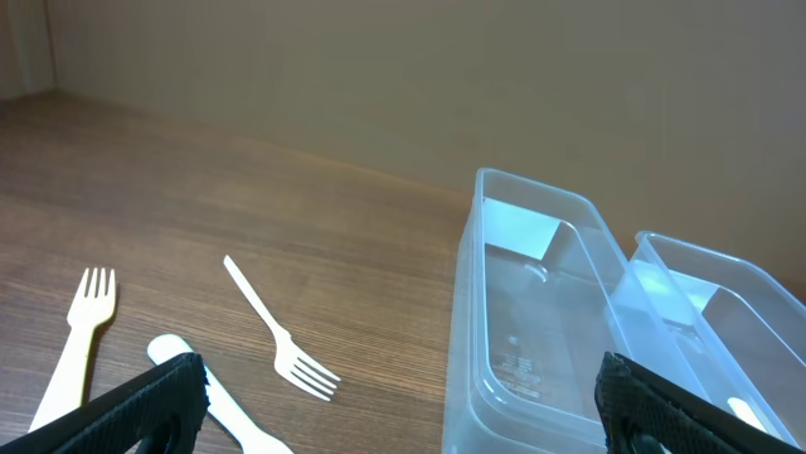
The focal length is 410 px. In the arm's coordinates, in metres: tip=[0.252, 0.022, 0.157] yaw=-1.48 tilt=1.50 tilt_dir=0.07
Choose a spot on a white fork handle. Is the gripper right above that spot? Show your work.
White fork handle: pixel (63, 397)
Going straight down, the gripper lands: below the image
Gap right in the image ≈ -0.156 m
Gap up in the image ≈ 0.084 m
Image right, in the arm's axes = (cos(yaw), sin(yaw)) = (cos(-1.48), sin(-1.48)) = (0.091, -0.996)
Image up, in the arm's axes = (-sin(yaw), cos(yaw)) = (0.996, 0.091)
Move = gap right × image right + gap up × image up = -0.156 × (0.091, -0.996) + 0.084 × (0.996, 0.091) = (0.069, 0.163) m
Target = tip + move = (0.252, 0.022) + (0.069, 0.163) = (0.321, 0.185) m
Length of the move = √(0.069² + 0.163²) = 0.177 m
Lined up (within 0.02 m)? 0.177 ≥ 0.02, so no
